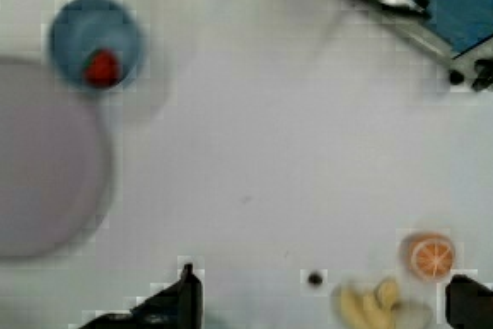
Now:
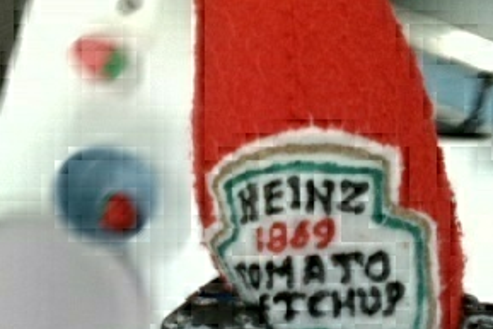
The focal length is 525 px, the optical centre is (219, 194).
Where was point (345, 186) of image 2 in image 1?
out of view
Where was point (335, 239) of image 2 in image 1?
out of view
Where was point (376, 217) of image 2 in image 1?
out of view
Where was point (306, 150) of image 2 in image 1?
out of view
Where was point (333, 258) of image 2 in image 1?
out of view
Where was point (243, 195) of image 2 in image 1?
out of view
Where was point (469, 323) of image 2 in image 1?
on the gripper
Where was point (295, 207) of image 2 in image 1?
out of view
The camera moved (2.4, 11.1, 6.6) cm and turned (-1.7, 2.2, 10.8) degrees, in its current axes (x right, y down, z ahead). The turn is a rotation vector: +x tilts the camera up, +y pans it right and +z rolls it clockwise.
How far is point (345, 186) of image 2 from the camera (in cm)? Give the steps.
Same point in image 1: out of view, so can't triangulate
Estimated depth ≈ 12.2 cm
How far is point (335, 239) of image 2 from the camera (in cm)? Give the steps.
Same point in image 1: out of view, so can't triangulate
Estimated depth ≈ 12.2 cm
